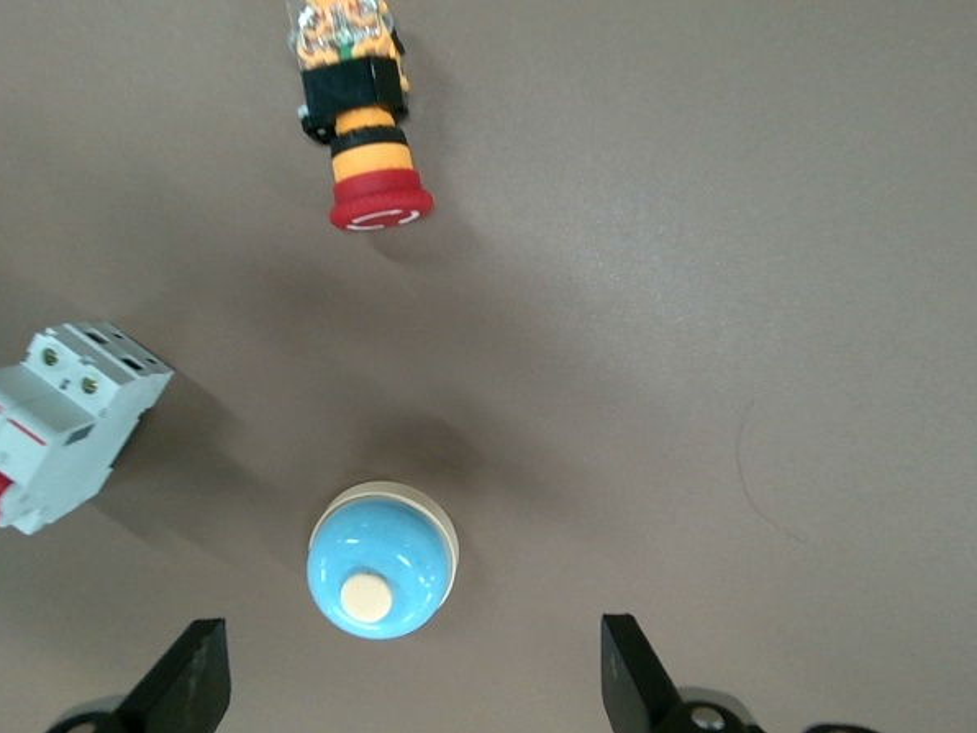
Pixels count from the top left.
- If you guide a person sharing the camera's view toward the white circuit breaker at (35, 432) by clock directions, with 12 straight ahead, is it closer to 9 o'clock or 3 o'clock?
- 9 o'clock.
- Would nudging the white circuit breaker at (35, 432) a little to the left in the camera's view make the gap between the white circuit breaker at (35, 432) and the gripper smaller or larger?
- Larger.
